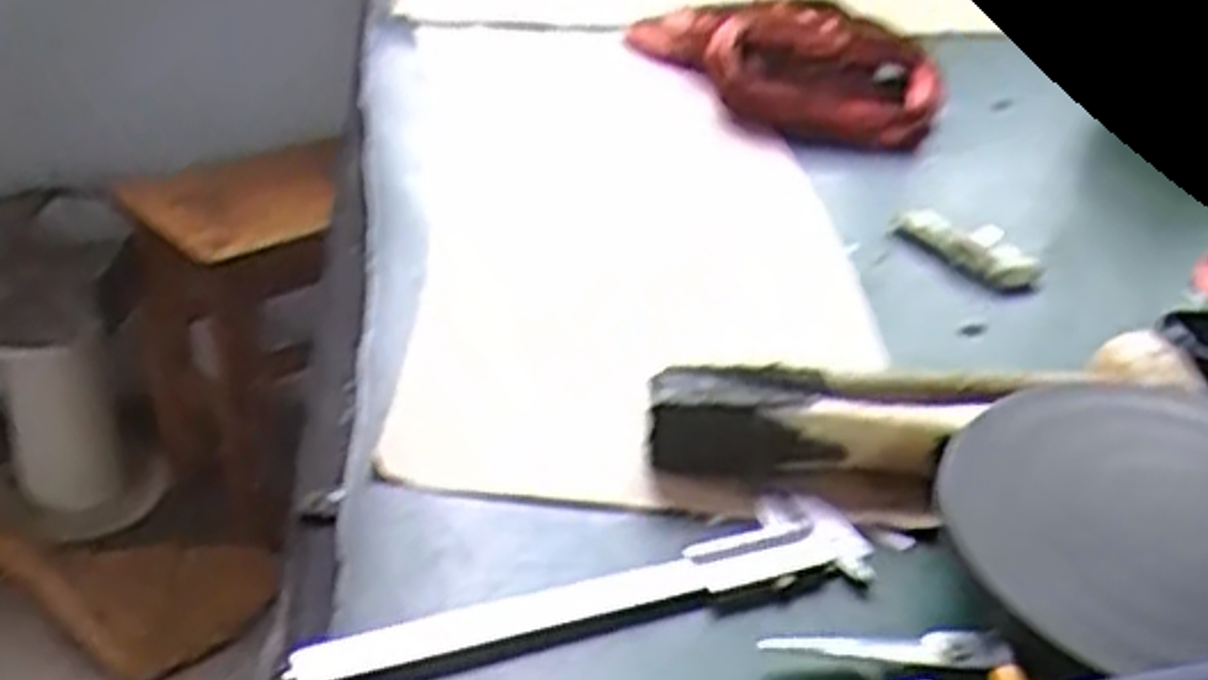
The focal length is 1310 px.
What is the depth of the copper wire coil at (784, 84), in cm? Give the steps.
Edges: (632, 24), (932, 124)
Actual size ~ 26.2 cm
Size in pixels = sqrt((932 - 632)**2 + (124 - 24)**2) = 316 px
Distance = focal length * actual size / size in pixels = 1310 * 26.2 / 316 = 108.6 cm
